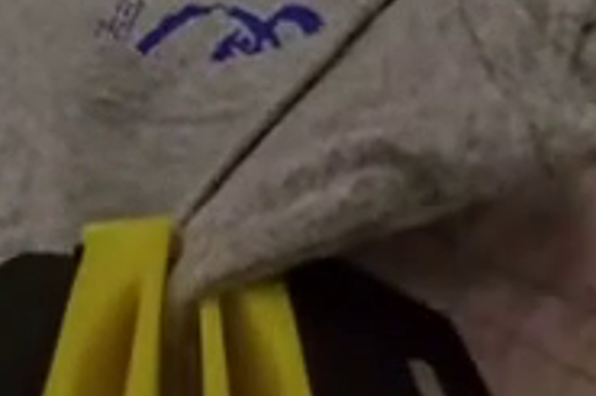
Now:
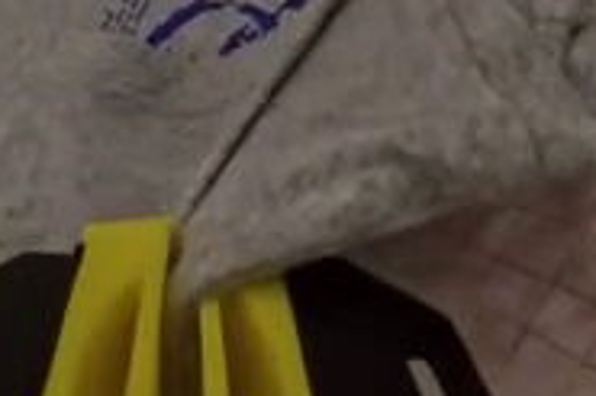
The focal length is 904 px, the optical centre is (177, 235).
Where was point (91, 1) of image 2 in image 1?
[85, 9]
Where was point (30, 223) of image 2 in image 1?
[19, 232]
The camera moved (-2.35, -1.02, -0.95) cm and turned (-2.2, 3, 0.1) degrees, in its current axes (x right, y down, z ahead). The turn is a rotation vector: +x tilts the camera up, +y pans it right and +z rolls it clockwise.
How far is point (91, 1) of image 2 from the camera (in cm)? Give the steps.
In image 1: (85, 9)
Lens distortion: small
With the camera's turn undone = (85, 9) rotated by (2.2, -3, -0.1) degrees = (35, -30)
Parallax in x = 35 − 91 = -56 px
Pixels from centre = 35 − 177 = -142 px
Depth = (focal length × move right − pixels from centre × move ahead) ÷ parallax = (904 × (-2.35) − (-142) × (-0.95)) ÷ (-56) = (-2124.4 − 134.9) ÷ (-56) = -2259.3 ÷ (-56) = 40.3 cm
